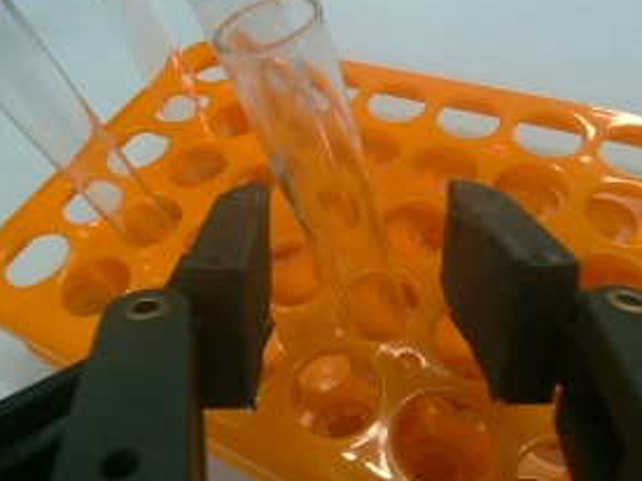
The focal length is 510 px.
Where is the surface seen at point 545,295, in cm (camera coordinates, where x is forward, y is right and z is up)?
(7.1, 3.1, -0.8)

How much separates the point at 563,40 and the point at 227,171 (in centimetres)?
19.2

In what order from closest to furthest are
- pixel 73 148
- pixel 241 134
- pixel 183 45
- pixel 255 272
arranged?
1. pixel 255 272
2. pixel 73 148
3. pixel 241 134
4. pixel 183 45

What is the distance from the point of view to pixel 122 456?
0.049m

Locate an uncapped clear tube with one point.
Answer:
(318, 148)

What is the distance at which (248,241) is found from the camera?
81 millimetres

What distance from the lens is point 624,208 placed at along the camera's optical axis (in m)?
0.126

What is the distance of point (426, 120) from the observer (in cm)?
15.0

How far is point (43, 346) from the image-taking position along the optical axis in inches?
4.91

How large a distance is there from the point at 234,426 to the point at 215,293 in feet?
0.136

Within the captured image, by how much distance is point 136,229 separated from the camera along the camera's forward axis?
0.439 ft

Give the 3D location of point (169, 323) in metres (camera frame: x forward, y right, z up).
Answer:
(0.068, -0.020, -0.011)

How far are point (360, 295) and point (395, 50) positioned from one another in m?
0.185

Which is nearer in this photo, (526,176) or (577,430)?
(577,430)

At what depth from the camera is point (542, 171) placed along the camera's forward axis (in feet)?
0.439

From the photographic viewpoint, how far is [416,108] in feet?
0.551

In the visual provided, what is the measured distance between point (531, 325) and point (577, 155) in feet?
0.269

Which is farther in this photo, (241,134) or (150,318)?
(241,134)
